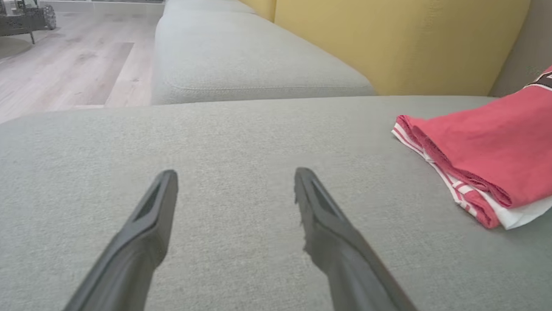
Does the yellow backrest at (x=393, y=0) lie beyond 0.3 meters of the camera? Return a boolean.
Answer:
true
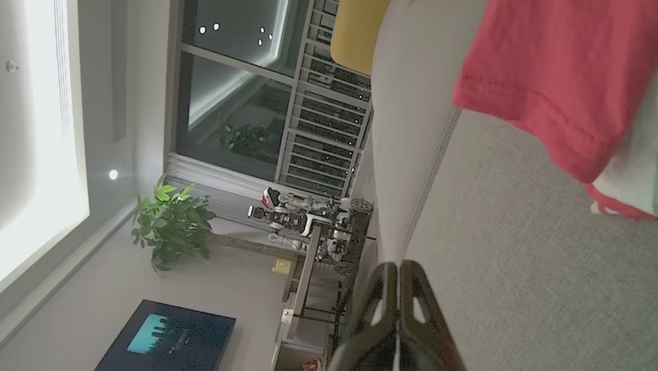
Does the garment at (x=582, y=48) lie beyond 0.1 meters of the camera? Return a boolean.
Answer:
true
